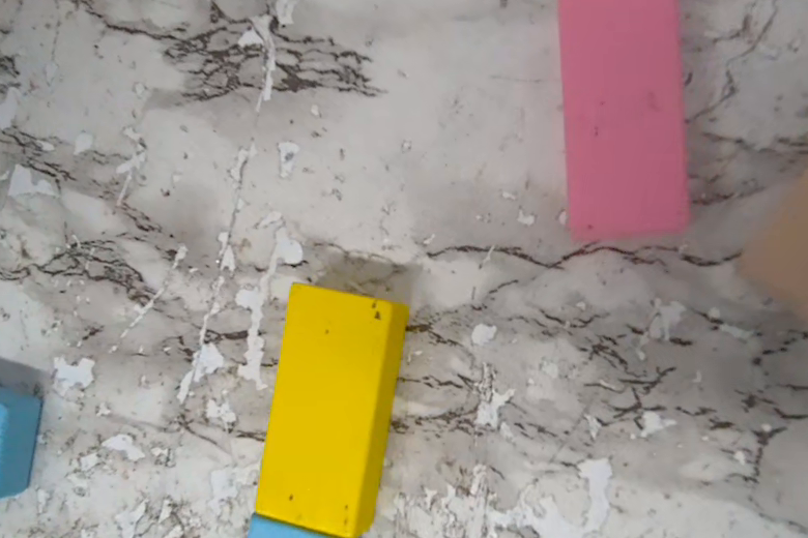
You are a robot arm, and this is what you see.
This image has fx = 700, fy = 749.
(1) The yellow block at 341,333 wider than 0.078 metres? Return a boolean.
Solution: false
(2) With respect to the pink block at 617,9, is the yellow block at 341,333 on the right or the left as seen in the photo?
Solution: left
(3) Looking at the picture, is the pink block at 617,9 down or up from the yellow block at 341,333? Just say which.
Solution: up
